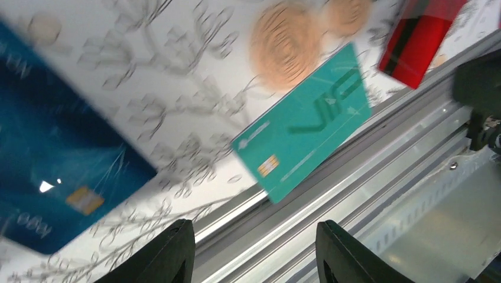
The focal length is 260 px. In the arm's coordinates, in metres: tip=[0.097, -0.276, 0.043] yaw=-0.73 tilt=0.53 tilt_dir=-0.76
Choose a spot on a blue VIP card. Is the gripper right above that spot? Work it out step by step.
Blue VIP card: at (74, 169)
Where the gripper would land: (215, 181)
Error right in the image ≈ -0.053 m
Error up in the image ≈ 0.025 m
Image right, in the arm's axes = (cos(yaw), sin(yaw)) = (cos(-0.73), sin(-0.73)) = (0.745, -0.667)
Image up, in the arm's axes = (-sin(yaw), cos(yaw)) = (0.667, 0.745)
Move = error right × image right + error up × image up = -0.053 × (0.745, -0.667) + 0.025 × (0.667, 0.745) = (-0.023, 0.054) m
New position = tip + move = (0.097, -0.276) + (-0.023, 0.054) = (0.074, -0.222) m
Length of the move = √((-0.023)² + 0.054²) = 0.059 m
Lined up (within 0.02 m)? 0.059 ≥ 0.02, so no
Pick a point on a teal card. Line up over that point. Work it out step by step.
Teal card: at (296, 135)
Where the gripper would land: (215, 181)
Error right in the image ≈ 0.048 m
Error up in the image ≈ 0.014 m
Image right, in the arm's axes = (cos(yaw), sin(yaw)) = (cos(-0.73), sin(-0.73)) = (0.745, -0.667)
Image up, in the arm's axes = (-sin(yaw), cos(yaw)) = (0.667, 0.745)
Move = error right × image right + error up × image up = 0.048 × (0.745, -0.667) + 0.014 × (0.667, 0.745) = (0.045, -0.022) m
New position = tip + move = (0.097, -0.276) + (0.045, -0.022) = (0.142, -0.298) m
Length of the move = √(0.045² + (-0.022)²) = 0.050 m
Lined up before moving (within 0.02 m)? 0.050 ≥ 0.02, so no
